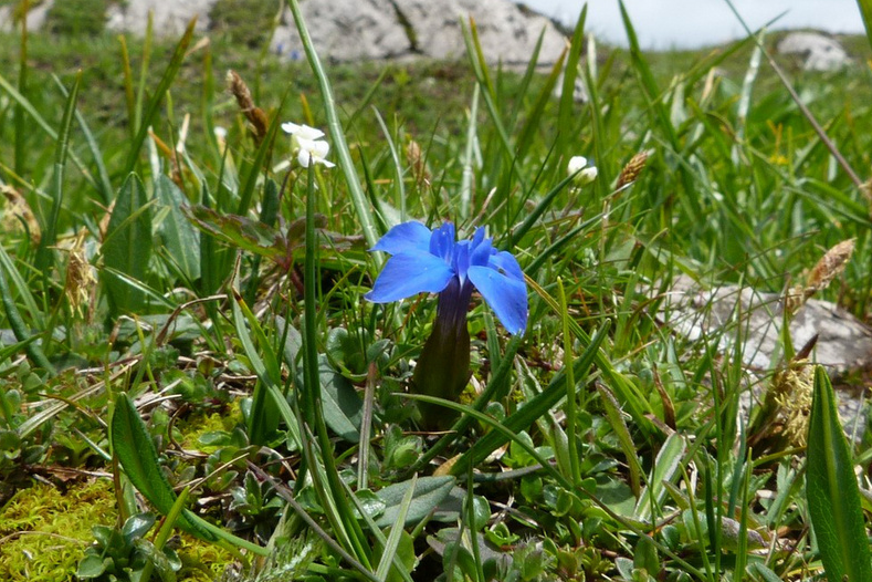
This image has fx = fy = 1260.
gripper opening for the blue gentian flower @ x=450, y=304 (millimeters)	20
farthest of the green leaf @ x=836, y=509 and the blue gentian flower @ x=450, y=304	blue gentian flower
